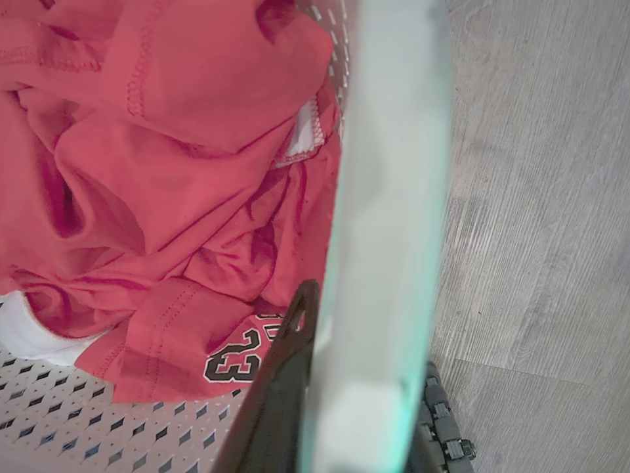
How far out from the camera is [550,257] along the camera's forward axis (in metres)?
0.38

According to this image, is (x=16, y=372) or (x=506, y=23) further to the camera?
(x=506, y=23)

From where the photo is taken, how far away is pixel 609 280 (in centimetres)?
37.9

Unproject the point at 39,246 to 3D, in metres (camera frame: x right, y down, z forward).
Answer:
(-0.143, 0.005, 0.166)

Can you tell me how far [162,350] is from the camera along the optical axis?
7.20 inches

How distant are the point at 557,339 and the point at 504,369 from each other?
0.08 m

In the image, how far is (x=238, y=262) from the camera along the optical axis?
0.19m

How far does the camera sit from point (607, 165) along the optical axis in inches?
14.23

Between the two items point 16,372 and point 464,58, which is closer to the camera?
point 16,372

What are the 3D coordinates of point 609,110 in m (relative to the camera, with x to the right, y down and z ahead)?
(0.342, -0.146, 0.353)

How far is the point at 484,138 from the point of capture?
37.6 cm

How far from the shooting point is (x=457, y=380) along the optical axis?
1.377ft

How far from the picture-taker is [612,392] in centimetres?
39.7

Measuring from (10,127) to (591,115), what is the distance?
0.52 meters

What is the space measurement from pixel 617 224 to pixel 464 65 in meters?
0.26

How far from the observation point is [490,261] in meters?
0.39

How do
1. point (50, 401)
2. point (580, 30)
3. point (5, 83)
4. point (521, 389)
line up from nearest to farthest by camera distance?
point (5, 83), point (50, 401), point (580, 30), point (521, 389)

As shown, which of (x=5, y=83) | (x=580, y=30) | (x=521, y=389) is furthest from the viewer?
(x=521, y=389)

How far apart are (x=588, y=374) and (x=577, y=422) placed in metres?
0.07

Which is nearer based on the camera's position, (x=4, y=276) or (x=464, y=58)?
(x=4, y=276)

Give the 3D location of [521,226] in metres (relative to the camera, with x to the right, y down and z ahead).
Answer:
(0.250, -0.012, 0.384)

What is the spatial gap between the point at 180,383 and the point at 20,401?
0.296 ft

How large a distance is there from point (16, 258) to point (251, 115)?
15.3 centimetres
